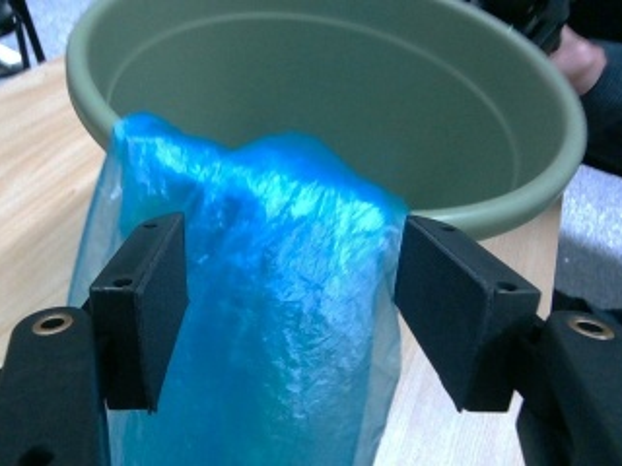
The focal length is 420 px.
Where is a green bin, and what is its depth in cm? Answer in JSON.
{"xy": [329, 88], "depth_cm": 28.1}
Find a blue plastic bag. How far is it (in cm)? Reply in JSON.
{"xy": [261, 292], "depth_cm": 11.6}
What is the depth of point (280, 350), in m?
0.115
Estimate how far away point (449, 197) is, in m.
0.238
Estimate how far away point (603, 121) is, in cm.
33.8
